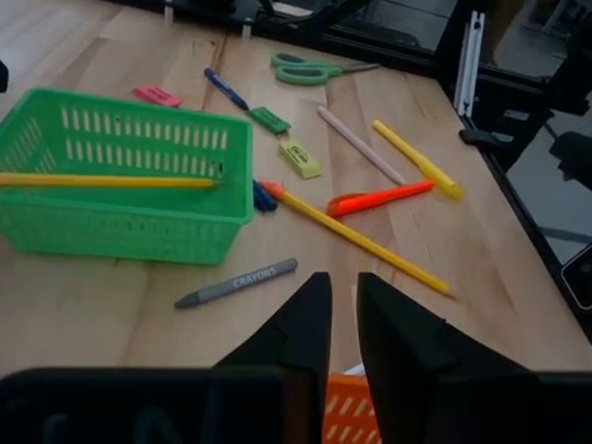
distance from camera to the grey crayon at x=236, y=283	26.1 cm
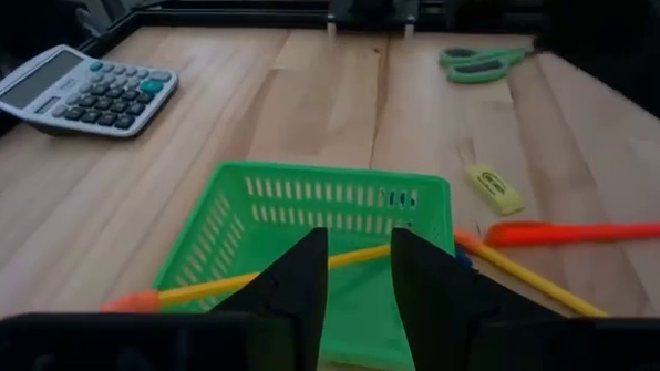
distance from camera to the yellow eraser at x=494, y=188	27.9 cm
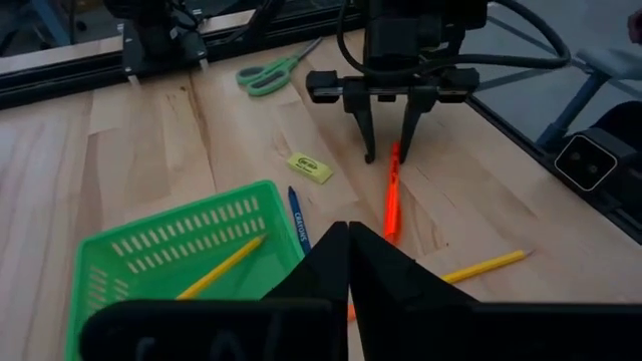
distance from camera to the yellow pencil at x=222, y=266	26.0 cm
